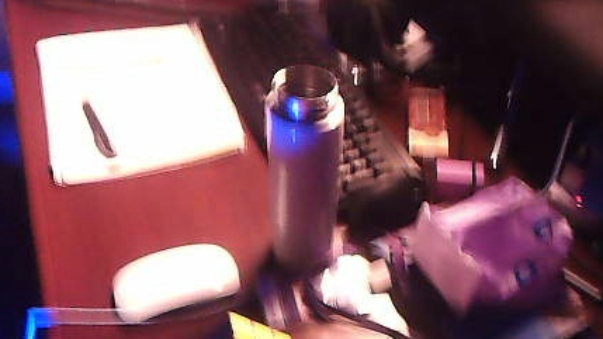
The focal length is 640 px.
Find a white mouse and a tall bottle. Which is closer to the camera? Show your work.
White mouse: at (166, 280), depth ≈ 61.2 cm
Tall bottle: at (304, 104), depth ≈ 52.8 cm
Compare the depths: 52.8 < 61.2
Answer: tall bottle
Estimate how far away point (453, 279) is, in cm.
59.5
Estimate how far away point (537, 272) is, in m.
0.614
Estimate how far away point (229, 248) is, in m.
0.670
